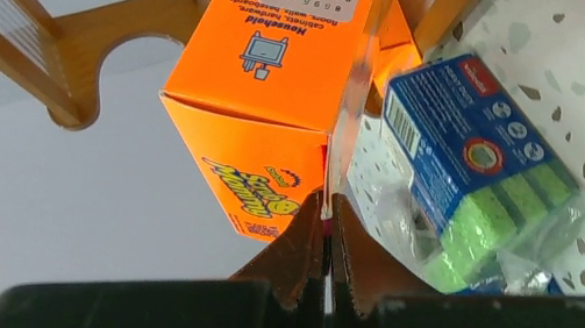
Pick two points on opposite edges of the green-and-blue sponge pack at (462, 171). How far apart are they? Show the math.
True size ≈ 9.0 cm
Edge pixels: (410, 186), (551, 148)
Size in the image = √((551 - 410)² + (186 - 148)²) = 146 px
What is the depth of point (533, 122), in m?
0.28
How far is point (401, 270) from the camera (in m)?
0.08
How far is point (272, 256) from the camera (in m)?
0.09
